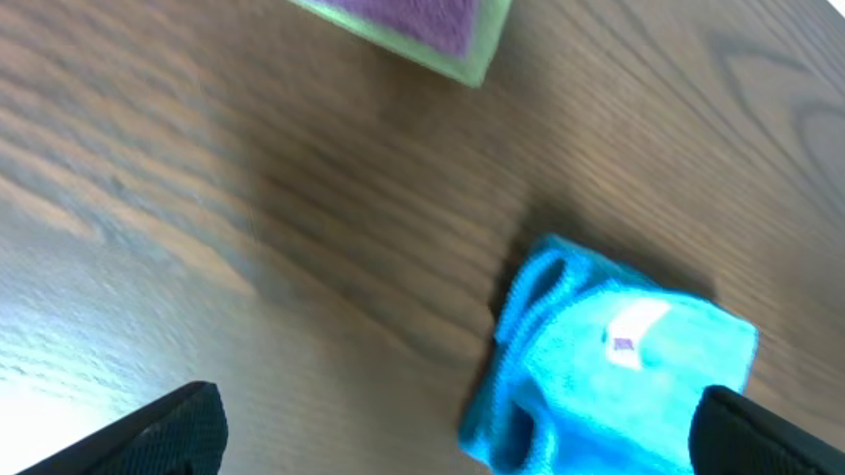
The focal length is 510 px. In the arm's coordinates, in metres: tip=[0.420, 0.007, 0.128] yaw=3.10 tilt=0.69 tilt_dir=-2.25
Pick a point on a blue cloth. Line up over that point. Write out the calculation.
Blue cloth: pixel (614, 351)
Where the gripper would land: (309, 329)
Error right in the picture ≈ 0.131 m
Error up in the picture ≈ -0.012 m
Picture right, in the arm's axes = (cos(yaw), sin(yaw)) = (cos(3.10), sin(3.10)) = (-0.999, 0.042)
Picture up, in the arm's axes = (-sin(yaw), cos(yaw)) = (-0.042, -0.999)
Move = error right × picture right + error up × picture up = 0.131 × (-0.999, 0.042) + (-0.012) × (-0.042, -0.999) = (-0.130, 0.017) m
Goal = tip + move = (0.420, 0.007) + (-0.130, 0.017) = (0.290, 0.024) m
Distance to move = √((-0.130)² + 0.017²) = 0.131 m
Already lined up (within 0.02 m)? 0.131 ≥ 0.02, so no
